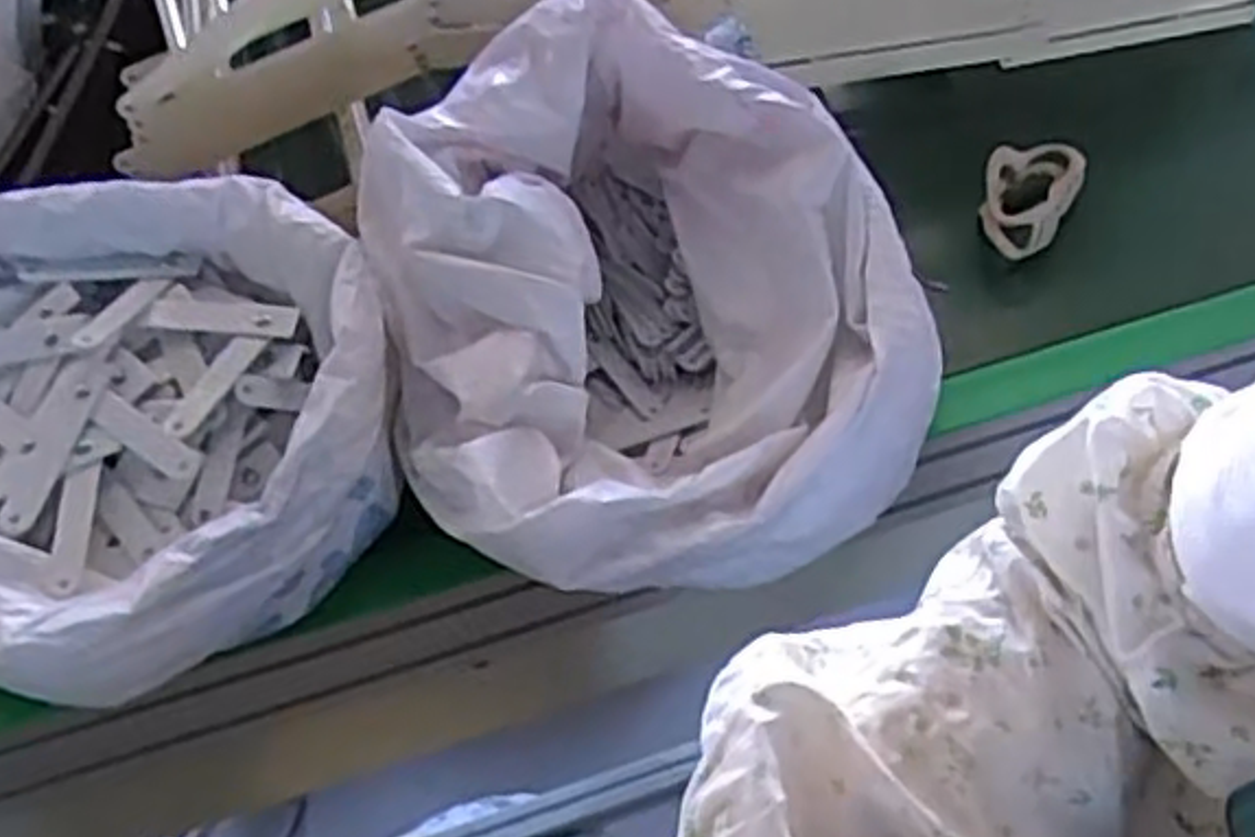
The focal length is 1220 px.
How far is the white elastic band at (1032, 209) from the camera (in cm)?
86.8
